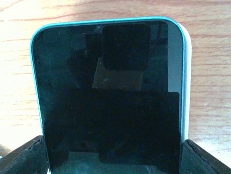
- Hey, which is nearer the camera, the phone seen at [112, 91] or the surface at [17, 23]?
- The phone seen at [112, 91] is nearer the lens.
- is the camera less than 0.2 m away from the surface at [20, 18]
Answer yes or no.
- yes
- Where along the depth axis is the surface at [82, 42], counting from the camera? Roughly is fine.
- Estimated at 0.08 m.
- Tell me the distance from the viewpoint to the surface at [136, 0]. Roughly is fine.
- The camera is 0.10 m from the surface at [136, 0].
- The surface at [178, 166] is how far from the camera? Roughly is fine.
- The surface at [178, 166] sits about 0.09 m away.
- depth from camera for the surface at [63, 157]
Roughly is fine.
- 0.09 m from the camera.
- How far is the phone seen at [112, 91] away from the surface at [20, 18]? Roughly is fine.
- About 0.08 m.
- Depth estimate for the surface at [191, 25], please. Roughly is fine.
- Close to 0.10 m.
